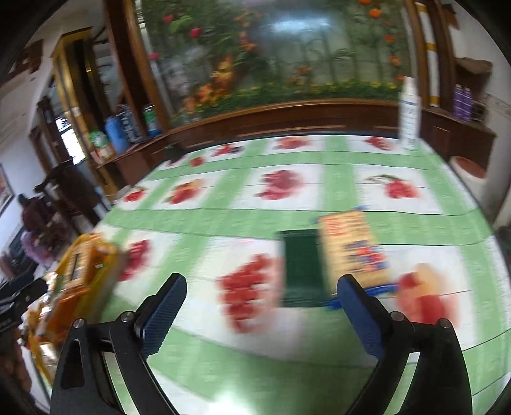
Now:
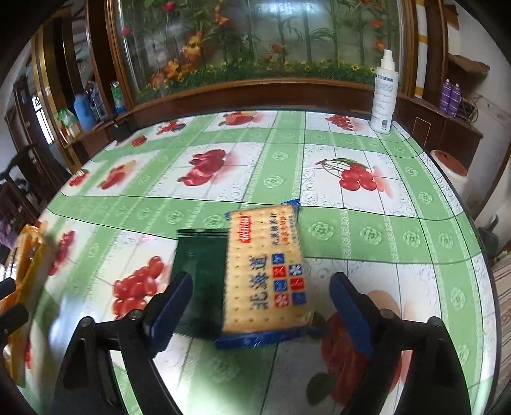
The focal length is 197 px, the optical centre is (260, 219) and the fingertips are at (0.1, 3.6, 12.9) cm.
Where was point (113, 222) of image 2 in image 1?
[200, 230]
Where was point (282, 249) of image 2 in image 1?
[363, 237]
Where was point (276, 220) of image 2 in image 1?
[353, 220]
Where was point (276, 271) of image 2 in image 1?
[364, 250]
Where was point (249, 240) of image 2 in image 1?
[340, 234]
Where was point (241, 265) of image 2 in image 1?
[340, 249]
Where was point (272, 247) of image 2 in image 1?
[357, 236]
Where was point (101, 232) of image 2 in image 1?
[187, 239]
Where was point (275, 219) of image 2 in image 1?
[353, 219]
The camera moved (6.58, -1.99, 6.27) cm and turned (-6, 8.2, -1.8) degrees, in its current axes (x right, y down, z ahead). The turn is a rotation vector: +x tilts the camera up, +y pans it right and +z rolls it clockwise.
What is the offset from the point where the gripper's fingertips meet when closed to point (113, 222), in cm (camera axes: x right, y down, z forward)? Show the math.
Match in image 1: (200, 230)
Lens distortion: too large to triangulate
Depth ≈ 21.0 cm
Right of the camera ≈ -19.7 cm
Down from the camera ≈ 0.3 cm
Offset = (right, down, depth) − fingertips = (-19.7, 0.3, 21.0) − (0.1, 3.6, 12.9) = (-19.8, -3.3, 8.1) cm
Is that point where the fingertips would close? no
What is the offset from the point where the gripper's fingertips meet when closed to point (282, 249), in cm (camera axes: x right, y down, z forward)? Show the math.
Match in image 1: (363, 237)
Lens distortion: too large to triangulate
Depth ≈ 14.1 cm
Right of the camera = (x − centre x) × depth ÷ focal length = (282 − 260) × 14.1 ÷ 197 = 1.6 cm
Down from the camera = (y − centre y) × depth ÷ focal length = (249 − 219) × 14.1 ÷ 197 = 2.1 cm
Offset = (right, down, depth) − fingertips = (1.6, 2.1, 14.1) − (0.1, 3.6, 12.9) = (1.5, -1.5, 1.2) cm
Is that point where the fingertips would close? no
